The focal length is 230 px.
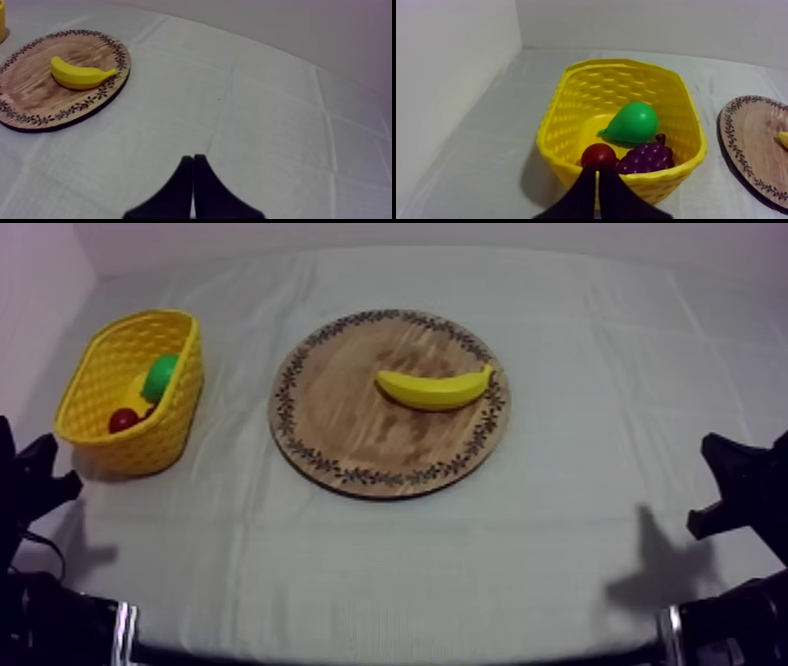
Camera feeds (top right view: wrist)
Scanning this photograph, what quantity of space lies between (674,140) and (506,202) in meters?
0.251

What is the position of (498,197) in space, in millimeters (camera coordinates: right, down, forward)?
(-134, 123, 285)

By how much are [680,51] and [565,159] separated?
485 millimetres

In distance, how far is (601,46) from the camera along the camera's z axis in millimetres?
638

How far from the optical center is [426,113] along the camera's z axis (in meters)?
0.321

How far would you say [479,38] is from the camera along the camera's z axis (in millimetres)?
452

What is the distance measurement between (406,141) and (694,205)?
44.6 cm

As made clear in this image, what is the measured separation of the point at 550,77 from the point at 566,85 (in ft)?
0.725

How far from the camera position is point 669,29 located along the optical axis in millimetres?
576

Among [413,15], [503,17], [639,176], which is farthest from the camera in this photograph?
[503,17]

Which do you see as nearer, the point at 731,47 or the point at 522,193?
the point at 522,193

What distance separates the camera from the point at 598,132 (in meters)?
0.371

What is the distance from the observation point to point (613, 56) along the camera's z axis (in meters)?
0.608

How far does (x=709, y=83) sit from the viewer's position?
0.483 metres

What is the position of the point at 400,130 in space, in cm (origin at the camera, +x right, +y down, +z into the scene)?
(-30.2, 3.0, 26.0)

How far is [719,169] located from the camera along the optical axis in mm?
300

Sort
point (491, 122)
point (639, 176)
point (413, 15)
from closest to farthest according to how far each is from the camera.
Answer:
point (639, 176) < point (413, 15) < point (491, 122)

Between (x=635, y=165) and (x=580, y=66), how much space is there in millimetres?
181

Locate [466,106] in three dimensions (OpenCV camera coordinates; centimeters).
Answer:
(-27.0, -1.1, 43.3)

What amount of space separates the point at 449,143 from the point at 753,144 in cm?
55.8

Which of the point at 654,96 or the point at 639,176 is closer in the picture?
the point at 639,176

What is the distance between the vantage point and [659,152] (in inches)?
10.66
